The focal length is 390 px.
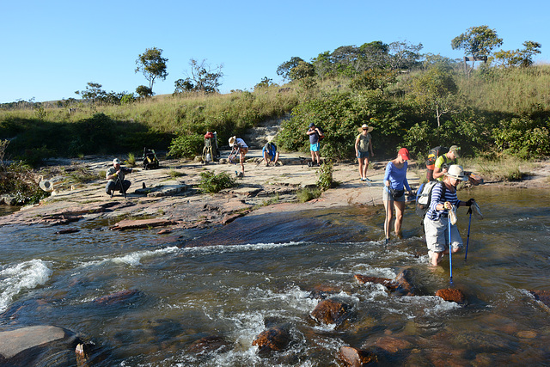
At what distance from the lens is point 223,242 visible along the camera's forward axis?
8.36 meters

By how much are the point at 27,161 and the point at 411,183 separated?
60.9 ft

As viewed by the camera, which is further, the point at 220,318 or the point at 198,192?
the point at 198,192

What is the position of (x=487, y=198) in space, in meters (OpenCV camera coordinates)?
(6.00, 0.41, 10.95)

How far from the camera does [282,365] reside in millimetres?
4078

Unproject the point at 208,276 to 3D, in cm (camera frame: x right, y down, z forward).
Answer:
(-112, 157, 654)

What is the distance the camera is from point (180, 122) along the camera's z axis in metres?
24.0

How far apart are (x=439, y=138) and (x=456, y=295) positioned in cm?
1245

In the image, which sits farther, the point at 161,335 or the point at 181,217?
the point at 181,217

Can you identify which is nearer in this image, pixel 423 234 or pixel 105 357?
pixel 105 357

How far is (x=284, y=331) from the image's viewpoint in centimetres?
467

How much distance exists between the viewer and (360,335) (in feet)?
15.1

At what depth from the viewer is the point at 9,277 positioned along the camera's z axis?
277 inches

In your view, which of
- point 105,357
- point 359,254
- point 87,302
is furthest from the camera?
point 359,254

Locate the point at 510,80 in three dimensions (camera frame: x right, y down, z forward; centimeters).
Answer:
(1143, -502, 1886)

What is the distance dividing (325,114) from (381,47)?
44381mm

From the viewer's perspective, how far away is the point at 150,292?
6.01 metres

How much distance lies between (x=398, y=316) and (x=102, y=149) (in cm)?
2157

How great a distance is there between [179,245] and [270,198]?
409 centimetres

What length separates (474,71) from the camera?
20.8 meters

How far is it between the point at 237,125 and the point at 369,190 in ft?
43.6

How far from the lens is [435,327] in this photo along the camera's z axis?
15.3ft

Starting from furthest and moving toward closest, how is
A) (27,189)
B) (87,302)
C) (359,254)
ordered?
(27,189)
(359,254)
(87,302)
